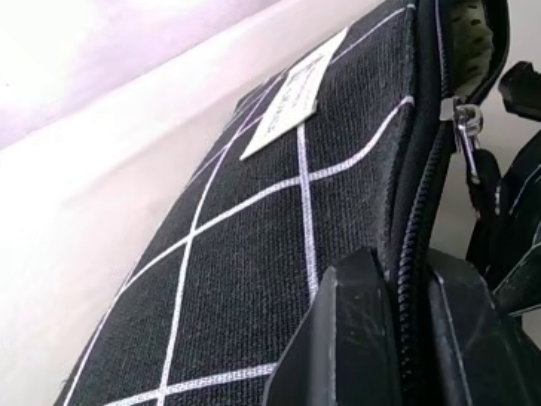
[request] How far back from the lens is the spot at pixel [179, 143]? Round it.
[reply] 27 cm
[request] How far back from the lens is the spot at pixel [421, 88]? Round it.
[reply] 12 cm
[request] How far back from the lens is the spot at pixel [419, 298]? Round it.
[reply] 8 cm
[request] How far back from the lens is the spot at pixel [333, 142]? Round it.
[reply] 13 cm
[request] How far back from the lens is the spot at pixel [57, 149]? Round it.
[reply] 27 cm
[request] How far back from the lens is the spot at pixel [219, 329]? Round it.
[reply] 12 cm
